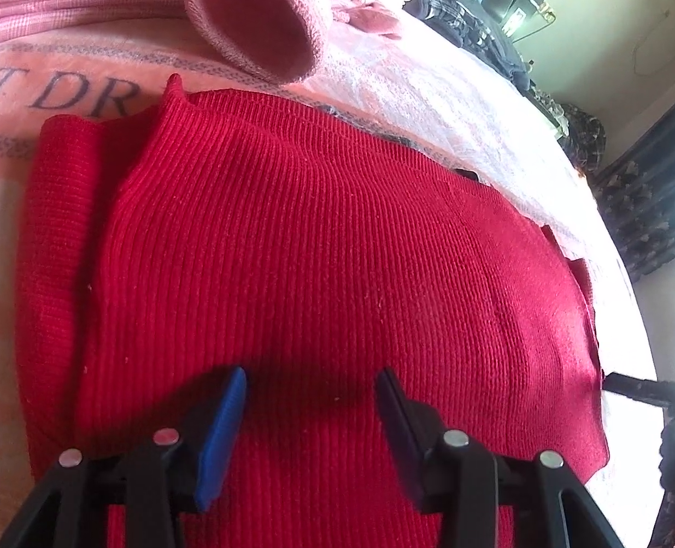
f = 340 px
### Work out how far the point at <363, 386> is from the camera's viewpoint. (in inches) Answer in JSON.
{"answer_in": 5.0}

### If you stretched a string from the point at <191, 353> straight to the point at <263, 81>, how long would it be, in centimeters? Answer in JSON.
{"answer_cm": 19.9}

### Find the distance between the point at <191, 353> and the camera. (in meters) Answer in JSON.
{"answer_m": 0.105}

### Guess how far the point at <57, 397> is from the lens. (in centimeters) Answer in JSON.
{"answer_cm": 7.4}

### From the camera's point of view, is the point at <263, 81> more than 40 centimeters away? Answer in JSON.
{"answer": false}

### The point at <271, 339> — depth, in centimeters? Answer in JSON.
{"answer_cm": 12.0}

